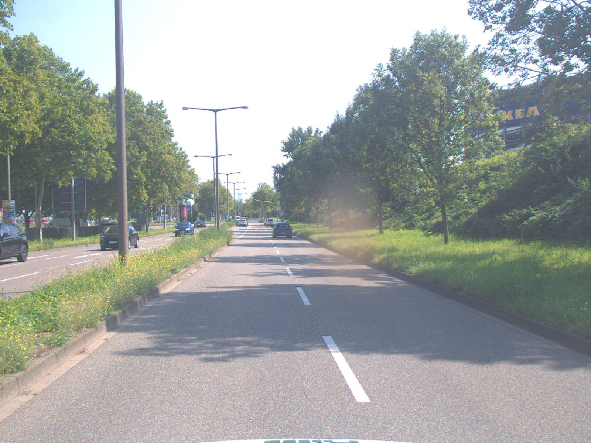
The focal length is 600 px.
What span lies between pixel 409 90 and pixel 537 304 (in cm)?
1743

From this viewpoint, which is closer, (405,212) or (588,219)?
(588,219)

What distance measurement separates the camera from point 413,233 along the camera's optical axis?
118 ft

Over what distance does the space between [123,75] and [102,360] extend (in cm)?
860

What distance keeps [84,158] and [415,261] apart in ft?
90.0

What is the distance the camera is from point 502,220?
88.5 ft

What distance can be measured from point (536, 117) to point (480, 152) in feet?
34.2

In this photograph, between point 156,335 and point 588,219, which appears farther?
point 588,219

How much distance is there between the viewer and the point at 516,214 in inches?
1028

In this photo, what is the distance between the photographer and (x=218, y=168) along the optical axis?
4797 cm

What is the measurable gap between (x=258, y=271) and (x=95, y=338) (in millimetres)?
10492

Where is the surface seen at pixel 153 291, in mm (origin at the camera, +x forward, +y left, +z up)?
(11516, 2765, -1302)

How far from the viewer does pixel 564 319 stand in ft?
26.9

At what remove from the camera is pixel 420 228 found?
39.2m

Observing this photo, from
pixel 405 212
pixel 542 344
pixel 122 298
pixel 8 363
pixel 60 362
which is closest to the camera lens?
pixel 8 363

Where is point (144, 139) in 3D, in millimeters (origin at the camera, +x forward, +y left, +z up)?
(60794, 15478, 7990)

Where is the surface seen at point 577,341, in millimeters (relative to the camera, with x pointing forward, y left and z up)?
(7513, -3504, -1421)

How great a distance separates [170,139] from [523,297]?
194 ft

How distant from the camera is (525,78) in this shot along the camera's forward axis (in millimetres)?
14099

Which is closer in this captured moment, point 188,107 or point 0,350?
point 0,350

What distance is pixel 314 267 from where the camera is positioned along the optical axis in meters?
19.9

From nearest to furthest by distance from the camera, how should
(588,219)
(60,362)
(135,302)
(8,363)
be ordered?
1. (8,363)
2. (60,362)
3. (135,302)
4. (588,219)

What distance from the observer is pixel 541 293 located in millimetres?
9865
